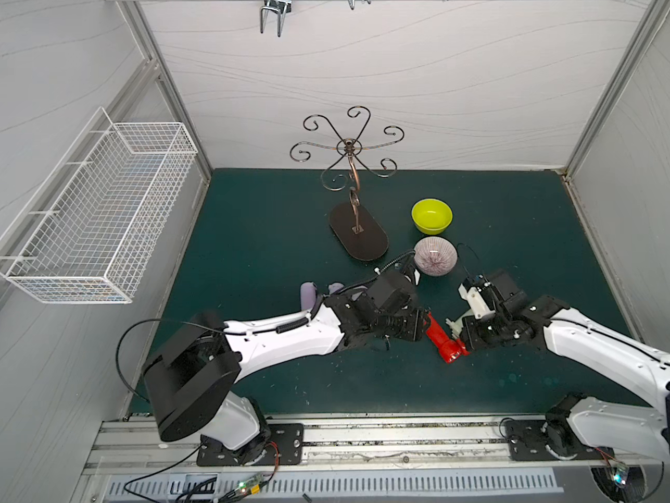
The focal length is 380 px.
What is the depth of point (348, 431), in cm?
77.2
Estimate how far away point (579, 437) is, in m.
0.631
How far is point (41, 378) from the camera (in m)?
0.633
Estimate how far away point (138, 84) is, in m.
0.873
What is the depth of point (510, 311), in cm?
66.8
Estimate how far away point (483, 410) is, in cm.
80.5
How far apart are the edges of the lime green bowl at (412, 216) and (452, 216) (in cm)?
11.4
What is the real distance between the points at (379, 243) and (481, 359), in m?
0.388
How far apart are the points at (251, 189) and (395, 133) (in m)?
0.551
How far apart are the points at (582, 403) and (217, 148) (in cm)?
112.1
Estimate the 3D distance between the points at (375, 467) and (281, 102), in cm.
89.3
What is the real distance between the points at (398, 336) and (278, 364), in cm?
27.4
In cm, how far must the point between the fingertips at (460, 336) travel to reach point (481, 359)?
7.0
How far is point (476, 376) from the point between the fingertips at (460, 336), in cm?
9.2
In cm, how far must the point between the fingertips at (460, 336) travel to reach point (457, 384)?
10.0
